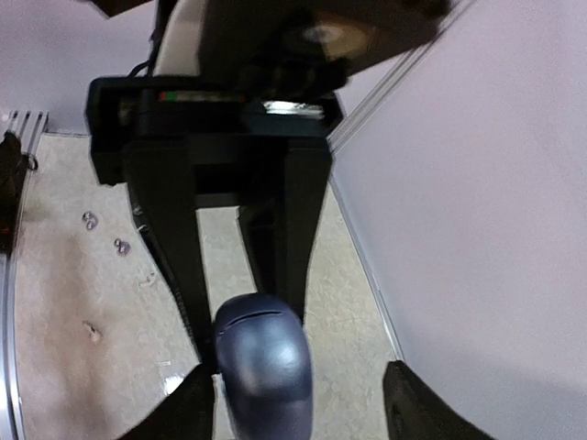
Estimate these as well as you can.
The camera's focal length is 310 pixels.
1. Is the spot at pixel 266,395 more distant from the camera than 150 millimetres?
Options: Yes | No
No
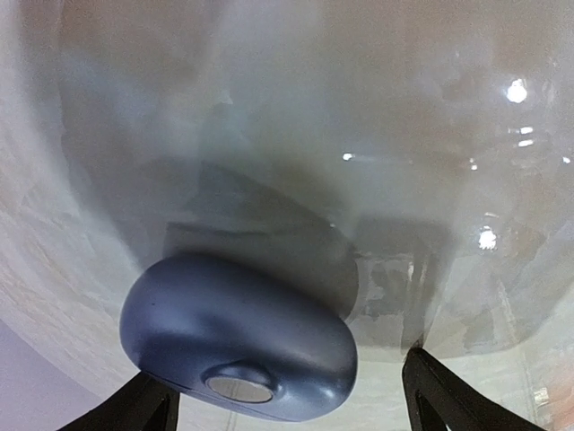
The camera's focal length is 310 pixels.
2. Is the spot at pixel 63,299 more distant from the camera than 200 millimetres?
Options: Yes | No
No
